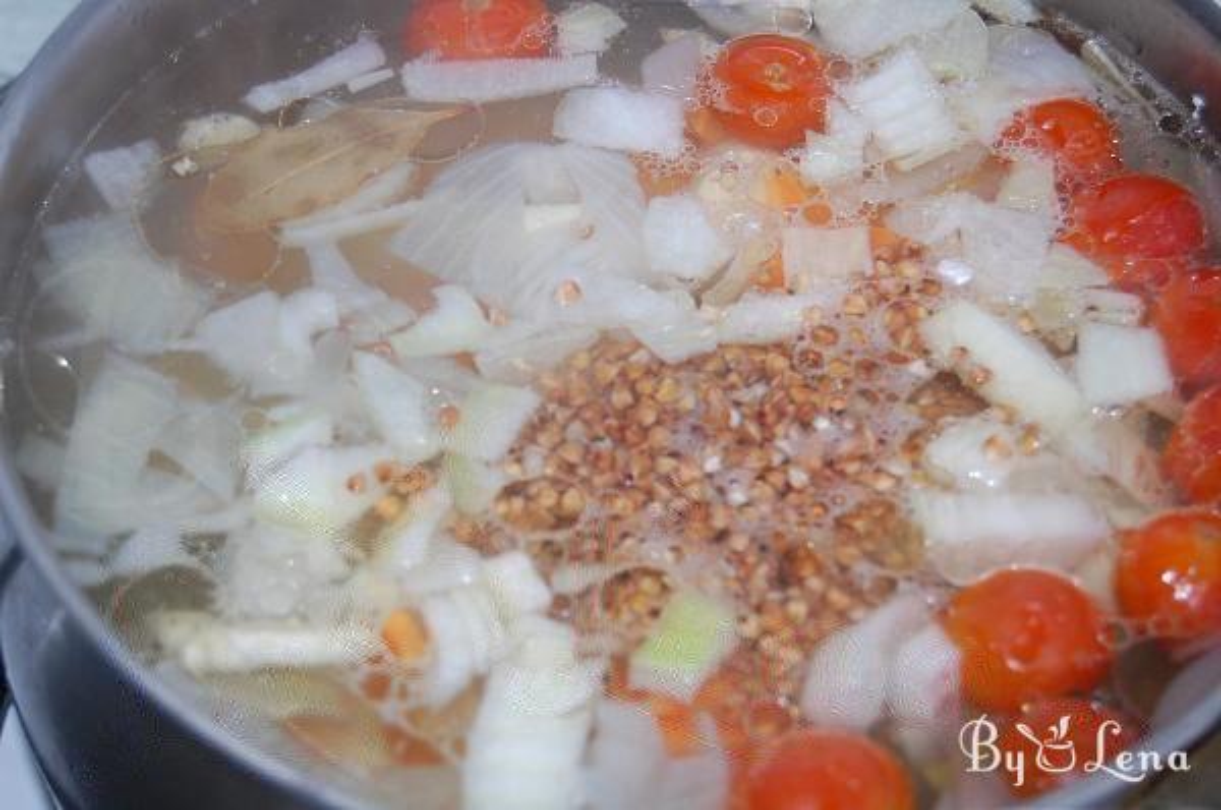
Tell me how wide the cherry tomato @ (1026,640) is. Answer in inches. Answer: 1.0 in.
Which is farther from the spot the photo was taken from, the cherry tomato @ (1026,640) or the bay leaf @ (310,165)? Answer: The bay leaf.
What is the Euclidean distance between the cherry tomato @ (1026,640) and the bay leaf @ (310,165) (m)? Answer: 0.165 m.
